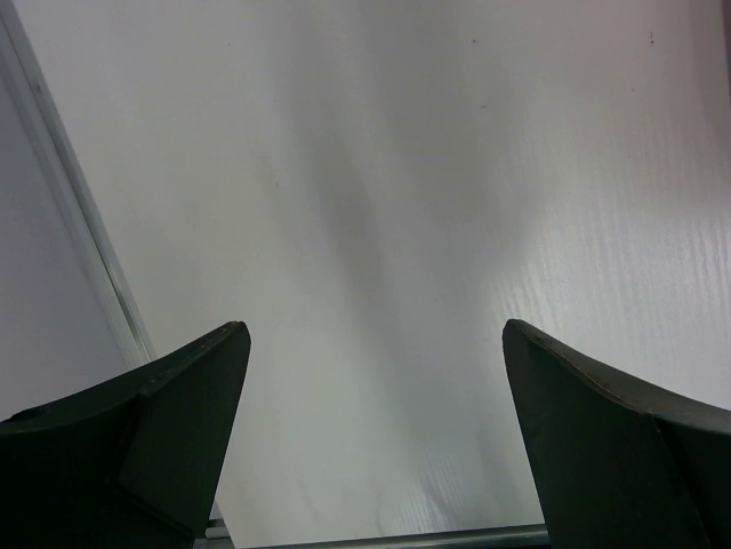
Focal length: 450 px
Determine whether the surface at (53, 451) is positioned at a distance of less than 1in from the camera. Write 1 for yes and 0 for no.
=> 0
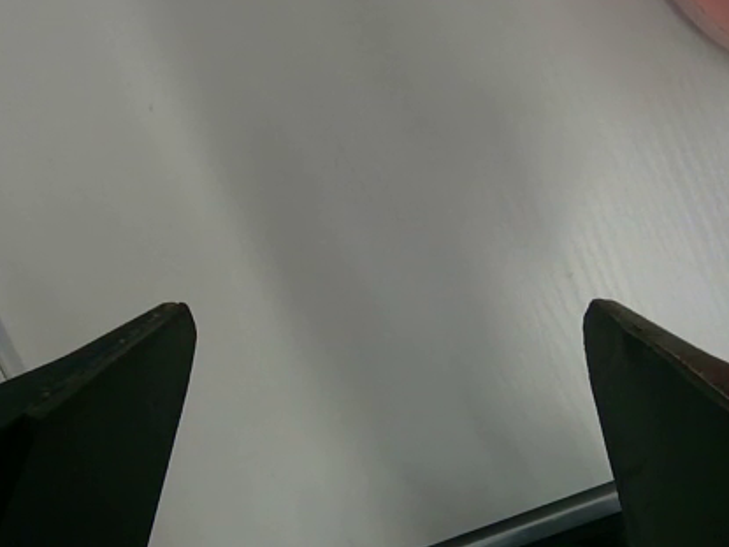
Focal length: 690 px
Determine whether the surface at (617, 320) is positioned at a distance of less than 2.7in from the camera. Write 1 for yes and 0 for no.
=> 0
